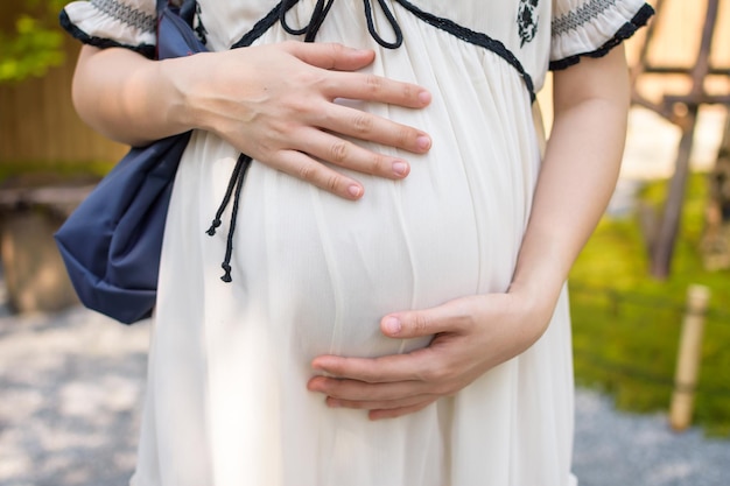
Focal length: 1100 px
### Is the wooden post seen at x=688, y=358 small enough across to fit a 4.8 cm opening? Yes or no?
no

### Depth to the wooden post seen at x=688, y=358, please. Use centimetres.
293 cm

### how long is the thing, the wooden post seen at x=688, y=358
Use centimetres.
39 cm

